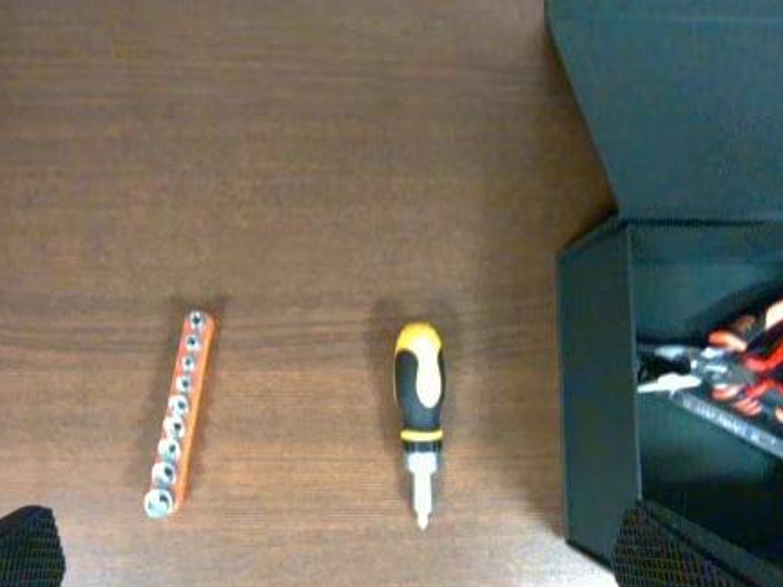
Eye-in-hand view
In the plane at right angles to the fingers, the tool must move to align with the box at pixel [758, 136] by 0.24 m right and 0.02 m up.
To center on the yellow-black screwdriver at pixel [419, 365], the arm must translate right.
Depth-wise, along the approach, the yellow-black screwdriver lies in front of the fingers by 0.22 m.
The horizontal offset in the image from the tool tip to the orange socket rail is 0.09 m left.
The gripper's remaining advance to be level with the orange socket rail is 0.23 m.
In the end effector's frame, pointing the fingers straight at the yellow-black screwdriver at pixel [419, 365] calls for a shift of 0.04 m right and 0.10 m down.
